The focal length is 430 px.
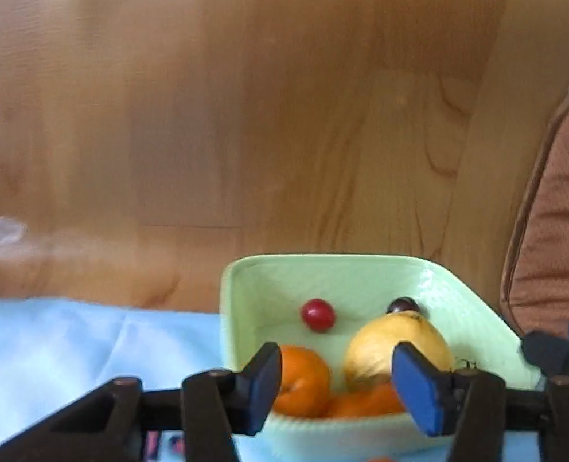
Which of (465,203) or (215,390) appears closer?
(215,390)

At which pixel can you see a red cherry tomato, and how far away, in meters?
(316, 316), 0.309 meters

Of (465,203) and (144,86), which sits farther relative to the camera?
(465,203)

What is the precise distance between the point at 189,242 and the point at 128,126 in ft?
0.367

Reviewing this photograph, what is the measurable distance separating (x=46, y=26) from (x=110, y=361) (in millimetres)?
258

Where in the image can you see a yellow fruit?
[390, 347]

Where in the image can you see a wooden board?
(217, 87)

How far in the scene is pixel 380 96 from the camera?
303 mm

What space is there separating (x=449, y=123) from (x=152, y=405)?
1.000 feet

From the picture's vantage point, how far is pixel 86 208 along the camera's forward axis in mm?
348

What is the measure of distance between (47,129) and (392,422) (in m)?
0.332

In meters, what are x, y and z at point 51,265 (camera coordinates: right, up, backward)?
(-0.212, -0.028, -0.344)

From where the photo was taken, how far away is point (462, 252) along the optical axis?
1.220 ft

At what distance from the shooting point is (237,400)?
104mm

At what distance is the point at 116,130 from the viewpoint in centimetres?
31.4

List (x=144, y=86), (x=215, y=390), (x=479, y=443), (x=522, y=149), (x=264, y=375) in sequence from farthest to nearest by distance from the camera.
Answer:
(x=522, y=149), (x=144, y=86), (x=264, y=375), (x=215, y=390), (x=479, y=443)

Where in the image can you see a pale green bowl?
(247, 294)

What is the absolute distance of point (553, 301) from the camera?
353mm

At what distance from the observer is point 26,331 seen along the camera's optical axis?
0.278 meters

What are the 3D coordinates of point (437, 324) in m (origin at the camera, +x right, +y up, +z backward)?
(0.117, -0.072, -0.309)

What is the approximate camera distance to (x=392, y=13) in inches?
10.47
